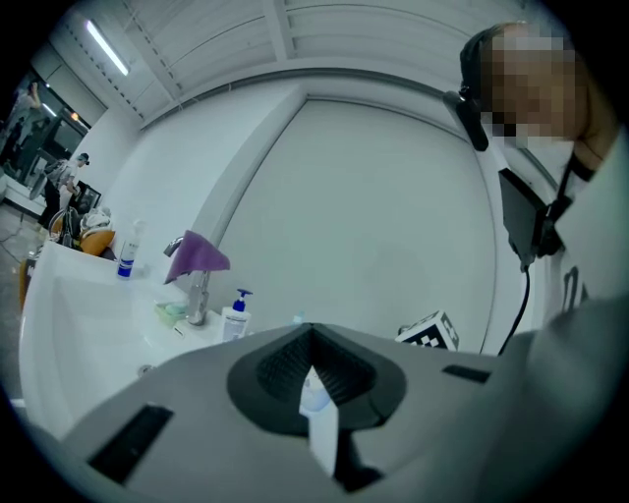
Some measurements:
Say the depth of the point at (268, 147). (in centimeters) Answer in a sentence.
The camera is separated from the point at (268, 147) by 83.0 cm.
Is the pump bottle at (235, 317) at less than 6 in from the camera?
no
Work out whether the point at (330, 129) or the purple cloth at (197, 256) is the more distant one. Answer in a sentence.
Comparing how far the point at (330, 129) and the purple cloth at (197, 256) are from the camera, the farther is the point at (330, 129).
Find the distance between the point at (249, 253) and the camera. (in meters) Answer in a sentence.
Seen from the camera, the point at (249, 253) lies at a depth of 0.664 m.
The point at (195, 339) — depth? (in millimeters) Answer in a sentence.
The camera is separated from the point at (195, 339) by 300 mm.
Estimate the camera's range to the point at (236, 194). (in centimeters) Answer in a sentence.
From where the picture was taken, the point at (236, 194) is about 72.2 cm away.
